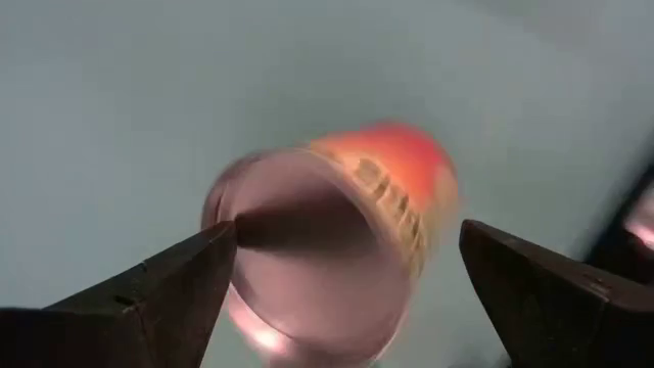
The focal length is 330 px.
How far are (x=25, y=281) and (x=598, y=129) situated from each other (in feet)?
1.15

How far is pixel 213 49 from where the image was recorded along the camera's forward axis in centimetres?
17.1

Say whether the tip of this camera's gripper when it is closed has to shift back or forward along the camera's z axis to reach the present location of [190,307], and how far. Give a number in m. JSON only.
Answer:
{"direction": "back", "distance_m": 0.031}

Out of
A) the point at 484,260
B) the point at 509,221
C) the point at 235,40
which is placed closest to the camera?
the point at 484,260

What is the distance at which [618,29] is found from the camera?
0.16m

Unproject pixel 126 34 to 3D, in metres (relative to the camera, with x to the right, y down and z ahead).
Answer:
(-0.102, -0.076, 0.170)

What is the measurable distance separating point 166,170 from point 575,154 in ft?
0.73

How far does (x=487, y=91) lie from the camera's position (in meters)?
0.17

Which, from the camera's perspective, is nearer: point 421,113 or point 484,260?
point 484,260

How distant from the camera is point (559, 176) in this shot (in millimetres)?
180

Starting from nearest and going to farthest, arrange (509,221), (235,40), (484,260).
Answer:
(484,260) < (235,40) < (509,221)

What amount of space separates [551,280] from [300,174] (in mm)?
68

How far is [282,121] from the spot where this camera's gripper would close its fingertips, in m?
0.09

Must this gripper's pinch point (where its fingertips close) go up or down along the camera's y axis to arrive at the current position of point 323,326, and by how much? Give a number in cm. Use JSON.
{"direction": "down", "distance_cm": 2.8}

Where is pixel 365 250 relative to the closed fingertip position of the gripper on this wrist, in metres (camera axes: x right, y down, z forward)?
(0.002, 0.003, -0.003)

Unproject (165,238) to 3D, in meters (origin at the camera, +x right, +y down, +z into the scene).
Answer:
(-0.097, 0.033, 0.202)

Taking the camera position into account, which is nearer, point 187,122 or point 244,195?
point 244,195

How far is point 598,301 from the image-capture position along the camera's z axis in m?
0.06

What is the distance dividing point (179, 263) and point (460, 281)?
17.4cm

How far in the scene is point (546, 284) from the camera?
0.07m

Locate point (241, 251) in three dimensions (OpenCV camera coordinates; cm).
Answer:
(-2.8, 2.3, 11.3)

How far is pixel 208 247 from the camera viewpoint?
8.7cm

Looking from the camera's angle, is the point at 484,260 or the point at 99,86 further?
the point at 99,86

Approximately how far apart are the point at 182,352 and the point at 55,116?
6.92 inches

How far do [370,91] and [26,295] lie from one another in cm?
25.5

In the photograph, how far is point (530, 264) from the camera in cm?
7.7

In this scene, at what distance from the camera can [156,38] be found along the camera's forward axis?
6.69 inches
